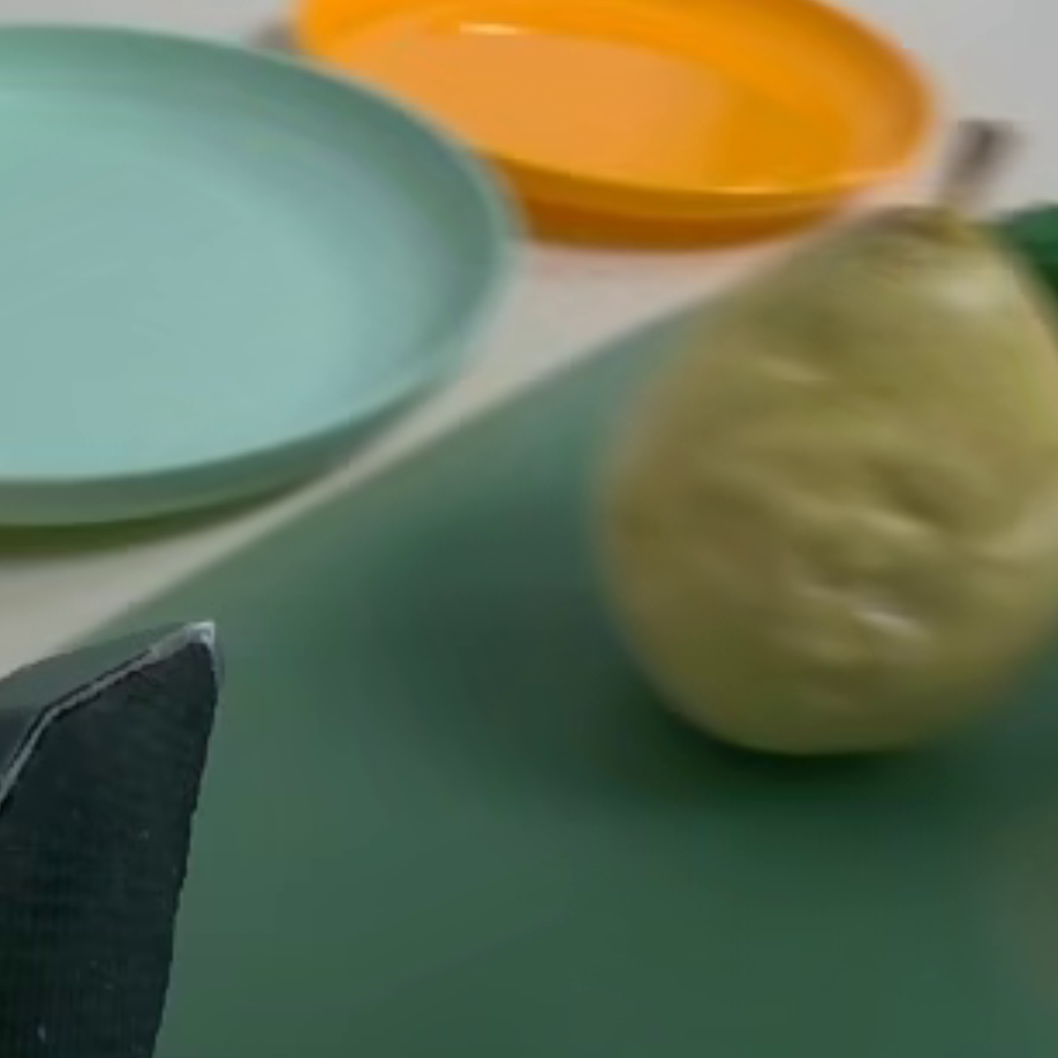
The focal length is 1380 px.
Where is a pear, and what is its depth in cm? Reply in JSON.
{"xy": [859, 485], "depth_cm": 17.7}
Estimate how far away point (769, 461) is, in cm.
17.9
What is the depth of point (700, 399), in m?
0.185
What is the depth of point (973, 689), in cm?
19.5
